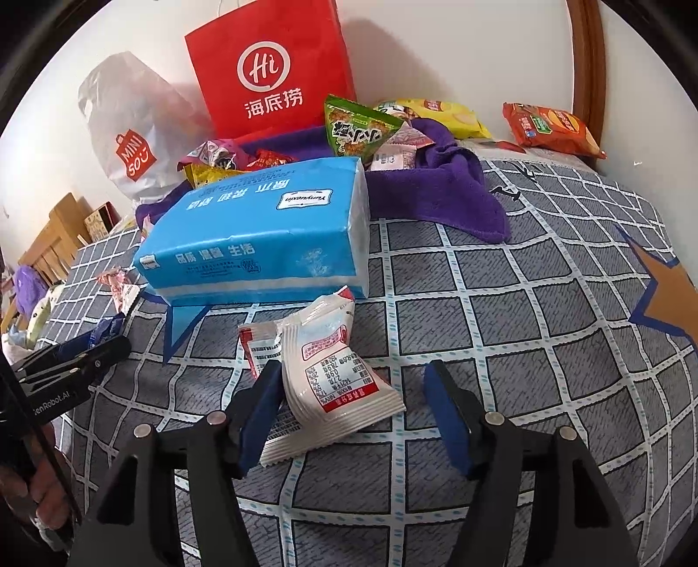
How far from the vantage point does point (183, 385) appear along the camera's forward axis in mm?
130

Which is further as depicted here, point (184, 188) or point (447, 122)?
point (447, 122)

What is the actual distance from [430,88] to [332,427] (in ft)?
1.70

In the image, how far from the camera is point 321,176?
14.1 centimetres

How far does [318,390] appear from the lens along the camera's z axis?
10.3 cm

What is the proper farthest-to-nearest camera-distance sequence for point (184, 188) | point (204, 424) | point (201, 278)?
point (184, 188)
point (201, 278)
point (204, 424)

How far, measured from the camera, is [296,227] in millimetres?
118

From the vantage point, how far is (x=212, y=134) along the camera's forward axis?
1.200 ft

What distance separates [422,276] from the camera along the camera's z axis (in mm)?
159

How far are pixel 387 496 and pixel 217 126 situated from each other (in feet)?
1.63

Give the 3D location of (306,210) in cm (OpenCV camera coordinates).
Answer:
(-2.3, -4.1, 12.2)

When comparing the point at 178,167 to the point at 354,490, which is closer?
the point at 354,490

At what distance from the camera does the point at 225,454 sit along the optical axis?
0.197 ft

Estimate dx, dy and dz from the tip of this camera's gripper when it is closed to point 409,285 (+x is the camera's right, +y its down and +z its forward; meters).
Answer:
(0.031, -0.043, 0.026)

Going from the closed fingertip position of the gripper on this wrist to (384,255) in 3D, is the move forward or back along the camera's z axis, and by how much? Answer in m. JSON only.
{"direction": "forward", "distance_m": 0.047}

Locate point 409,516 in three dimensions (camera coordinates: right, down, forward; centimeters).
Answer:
(2.1, 8.3, 7.5)

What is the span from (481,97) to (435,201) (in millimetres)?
384

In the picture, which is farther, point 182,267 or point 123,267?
point 123,267

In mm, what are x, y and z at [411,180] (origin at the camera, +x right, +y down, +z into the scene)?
(41, -84, 179)

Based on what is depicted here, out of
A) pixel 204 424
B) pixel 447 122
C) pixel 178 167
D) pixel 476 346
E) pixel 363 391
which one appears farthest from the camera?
pixel 447 122

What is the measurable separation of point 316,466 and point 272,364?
0.05 m

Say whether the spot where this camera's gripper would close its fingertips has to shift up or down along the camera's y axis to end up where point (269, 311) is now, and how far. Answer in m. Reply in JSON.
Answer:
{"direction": "up", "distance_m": 0.028}

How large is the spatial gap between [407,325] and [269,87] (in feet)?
1.25

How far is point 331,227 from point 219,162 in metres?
0.23

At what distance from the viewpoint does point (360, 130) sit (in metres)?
0.21

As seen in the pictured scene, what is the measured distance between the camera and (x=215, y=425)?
67 mm

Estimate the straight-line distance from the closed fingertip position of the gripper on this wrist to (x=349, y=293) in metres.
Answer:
0.04
